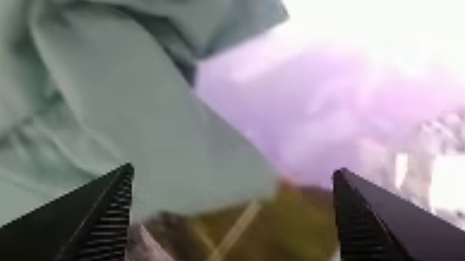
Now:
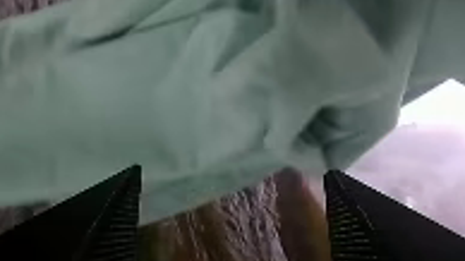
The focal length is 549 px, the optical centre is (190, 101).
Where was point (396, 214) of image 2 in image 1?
on the gripper
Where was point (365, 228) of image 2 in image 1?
on the gripper
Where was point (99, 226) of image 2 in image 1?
on the gripper
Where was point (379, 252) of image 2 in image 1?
on the gripper
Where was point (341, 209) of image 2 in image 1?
on the gripper
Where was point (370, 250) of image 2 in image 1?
on the gripper
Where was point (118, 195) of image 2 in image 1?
on the gripper
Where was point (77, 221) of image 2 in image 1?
on the gripper
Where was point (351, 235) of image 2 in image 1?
on the gripper
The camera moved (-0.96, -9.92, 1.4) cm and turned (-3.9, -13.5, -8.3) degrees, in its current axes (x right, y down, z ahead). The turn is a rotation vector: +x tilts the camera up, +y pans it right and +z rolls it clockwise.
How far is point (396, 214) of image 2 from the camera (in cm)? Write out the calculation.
Same point in image 1: it moves with the camera, so can't triangulate
Depth by eye ≈ 12.7 cm
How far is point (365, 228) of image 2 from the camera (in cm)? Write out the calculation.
Same point in image 1: it moves with the camera, so can't triangulate
Depth by eye ≈ 13.3 cm
